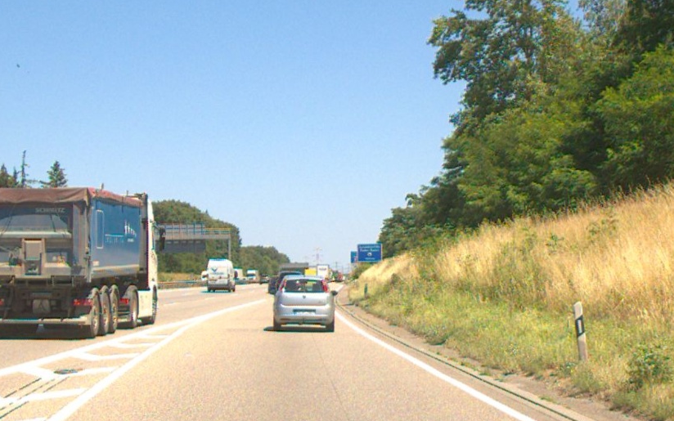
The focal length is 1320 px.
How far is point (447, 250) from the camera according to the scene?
48146 millimetres

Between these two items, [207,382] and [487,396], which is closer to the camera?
[487,396]

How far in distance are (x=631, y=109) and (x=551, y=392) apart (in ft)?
85.4

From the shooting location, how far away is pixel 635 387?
579 inches

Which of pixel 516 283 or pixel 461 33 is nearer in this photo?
pixel 516 283

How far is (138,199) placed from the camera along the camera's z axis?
38455mm

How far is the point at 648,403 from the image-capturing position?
14.2 m

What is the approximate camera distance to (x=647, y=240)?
80.1ft

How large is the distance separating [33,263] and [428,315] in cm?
1117

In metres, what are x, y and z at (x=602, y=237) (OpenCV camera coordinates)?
(5.43, 0.52, 27.18)

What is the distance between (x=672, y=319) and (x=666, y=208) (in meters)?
7.14

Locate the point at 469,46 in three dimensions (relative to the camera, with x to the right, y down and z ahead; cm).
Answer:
(641, -758, 6443)

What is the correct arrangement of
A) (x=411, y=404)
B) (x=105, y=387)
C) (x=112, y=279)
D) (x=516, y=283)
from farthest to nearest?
1. (x=112, y=279)
2. (x=516, y=283)
3. (x=105, y=387)
4. (x=411, y=404)

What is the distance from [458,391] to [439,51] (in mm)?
51466

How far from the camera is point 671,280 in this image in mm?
19827

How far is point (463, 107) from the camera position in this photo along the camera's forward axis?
6366cm

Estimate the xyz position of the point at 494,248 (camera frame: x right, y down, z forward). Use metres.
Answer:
(4.16, 0.96, 35.04)

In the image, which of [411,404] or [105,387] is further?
[105,387]

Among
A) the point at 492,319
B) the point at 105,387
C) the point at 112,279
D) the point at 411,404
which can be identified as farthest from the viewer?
the point at 112,279

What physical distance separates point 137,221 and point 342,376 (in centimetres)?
2094

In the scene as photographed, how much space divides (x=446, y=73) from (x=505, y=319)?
42707 mm

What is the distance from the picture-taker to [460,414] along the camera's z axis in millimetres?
13710

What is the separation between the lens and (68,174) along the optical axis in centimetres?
2856
